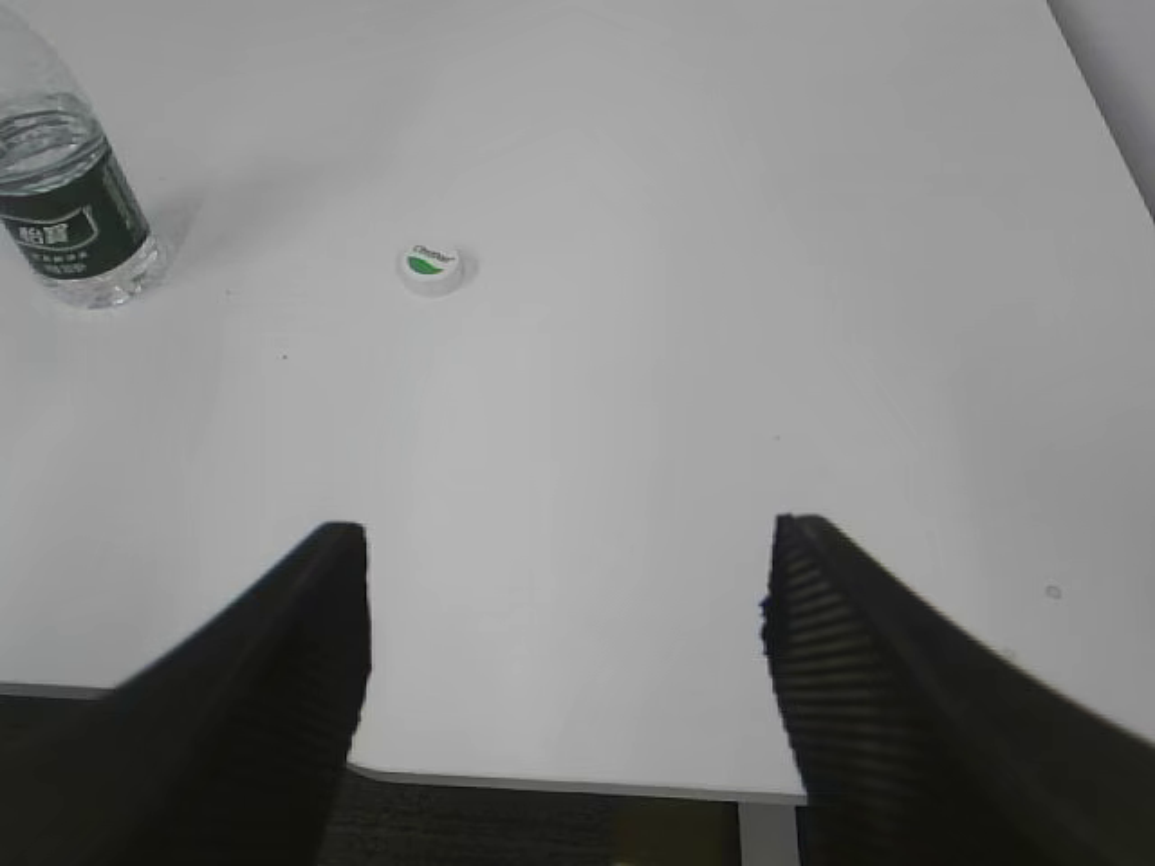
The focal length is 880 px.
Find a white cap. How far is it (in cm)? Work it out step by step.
Pixel: (430, 269)
Edges: (399, 270), (464, 270)
Span in the image = 464 − 399 = 65 px
Real span ≈ 3.5 cm
Distance = focal length × real span / span in the image = 880 × 3.5 / 65 = 47.4 cm
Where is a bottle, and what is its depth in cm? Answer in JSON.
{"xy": [69, 211], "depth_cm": 40.7}
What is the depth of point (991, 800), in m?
0.063
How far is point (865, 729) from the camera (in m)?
0.089
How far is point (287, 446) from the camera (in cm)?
42.5
